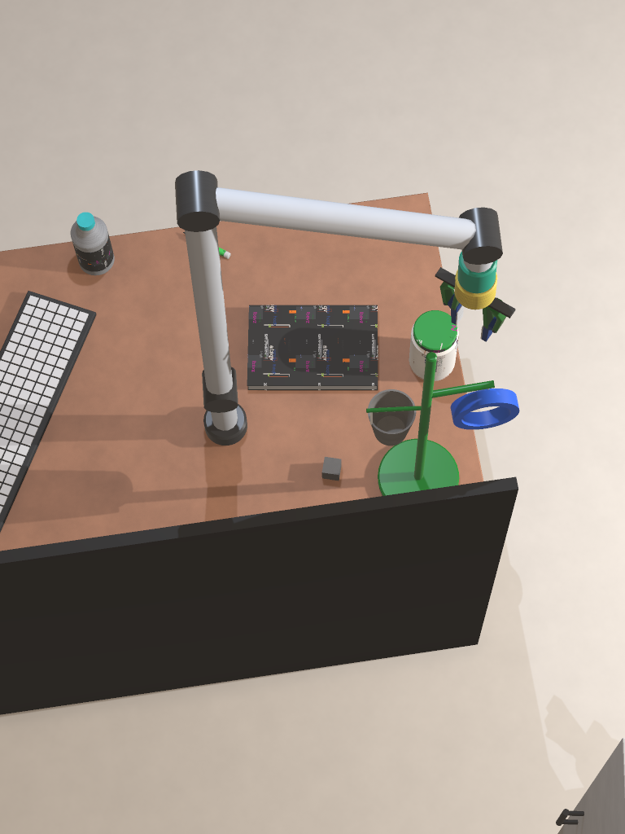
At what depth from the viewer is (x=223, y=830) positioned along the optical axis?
343.8 cm

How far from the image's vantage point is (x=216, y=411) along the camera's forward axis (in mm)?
2940

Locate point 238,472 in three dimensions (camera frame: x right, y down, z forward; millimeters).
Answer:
(-126, 95, 3052)

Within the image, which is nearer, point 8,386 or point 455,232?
point 455,232

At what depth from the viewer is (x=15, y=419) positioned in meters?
3.081

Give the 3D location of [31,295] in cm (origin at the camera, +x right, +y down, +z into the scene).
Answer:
(-49.8, -21.5, 317.0)

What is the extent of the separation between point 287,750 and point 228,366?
99.7 cm

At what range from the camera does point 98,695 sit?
350.0 cm

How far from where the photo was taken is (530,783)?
11.359 ft

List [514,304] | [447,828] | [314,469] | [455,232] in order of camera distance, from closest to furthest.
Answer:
1. [455,232]
2. [314,469]
3. [447,828]
4. [514,304]

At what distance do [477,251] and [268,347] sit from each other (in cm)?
71.2

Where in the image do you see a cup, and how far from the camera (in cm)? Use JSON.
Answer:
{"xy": [391, 421], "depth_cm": 286.5}

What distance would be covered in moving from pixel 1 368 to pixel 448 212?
1230mm

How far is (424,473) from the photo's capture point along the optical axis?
9.942 ft

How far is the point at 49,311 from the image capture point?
3.157 metres

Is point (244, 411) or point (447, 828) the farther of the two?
point (447, 828)

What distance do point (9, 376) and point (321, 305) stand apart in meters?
0.558

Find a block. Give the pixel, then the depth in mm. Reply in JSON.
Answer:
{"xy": [331, 468], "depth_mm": 3021}

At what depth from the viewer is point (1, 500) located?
9.915 ft
